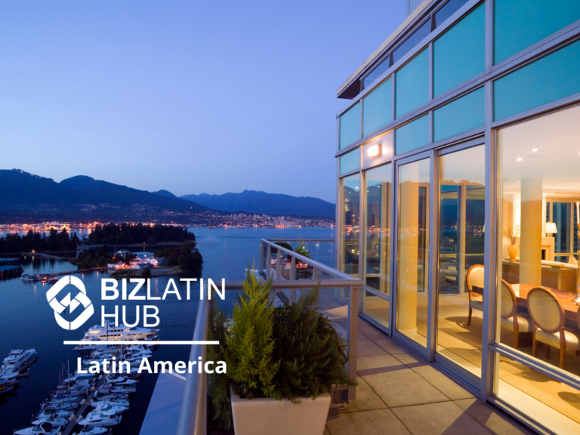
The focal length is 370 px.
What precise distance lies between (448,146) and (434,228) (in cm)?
85

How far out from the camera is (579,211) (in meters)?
2.33

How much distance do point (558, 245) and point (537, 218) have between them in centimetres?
30

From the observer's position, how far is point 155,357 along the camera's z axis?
2812cm

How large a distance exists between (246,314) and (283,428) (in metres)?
0.72

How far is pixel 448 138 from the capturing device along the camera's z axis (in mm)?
3582

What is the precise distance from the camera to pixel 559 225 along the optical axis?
98.3 inches

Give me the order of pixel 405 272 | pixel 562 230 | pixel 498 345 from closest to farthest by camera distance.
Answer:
pixel 562 230, pixel 498 345, pixel 405 272

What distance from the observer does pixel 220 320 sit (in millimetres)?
2289

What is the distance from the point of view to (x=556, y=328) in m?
2.55

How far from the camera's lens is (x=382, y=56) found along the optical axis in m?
5.45

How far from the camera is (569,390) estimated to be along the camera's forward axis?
2.39 meters

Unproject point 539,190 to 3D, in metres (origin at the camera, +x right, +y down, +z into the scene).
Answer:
(1.86, -0.20, 2.72)

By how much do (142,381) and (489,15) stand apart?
3010 centimetres

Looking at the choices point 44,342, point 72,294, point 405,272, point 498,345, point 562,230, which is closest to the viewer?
point 562,230

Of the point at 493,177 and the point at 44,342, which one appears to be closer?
the point at 493,177

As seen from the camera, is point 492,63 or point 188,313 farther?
point 188,313

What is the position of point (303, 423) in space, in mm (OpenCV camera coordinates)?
(83, 1222, 2174)

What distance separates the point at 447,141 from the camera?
3.60m

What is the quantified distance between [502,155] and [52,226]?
1890 inches

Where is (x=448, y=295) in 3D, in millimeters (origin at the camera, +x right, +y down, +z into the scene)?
(1579, 780, 3654)

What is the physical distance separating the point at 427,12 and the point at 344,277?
338 cm
